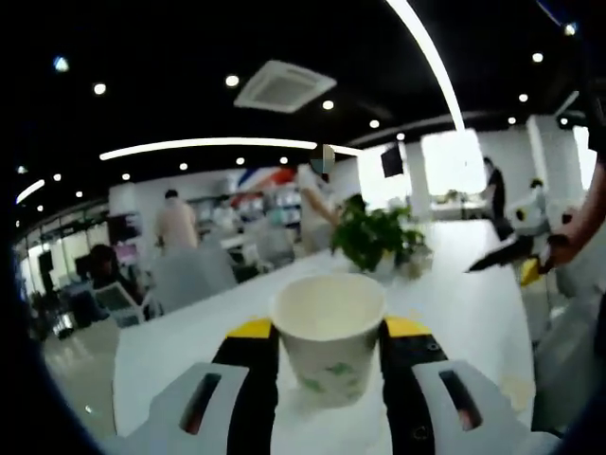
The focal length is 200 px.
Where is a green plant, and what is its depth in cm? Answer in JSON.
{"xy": [365, 236], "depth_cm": 71.1}
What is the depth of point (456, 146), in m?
4.198
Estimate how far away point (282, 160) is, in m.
5.989
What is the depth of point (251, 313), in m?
0.684
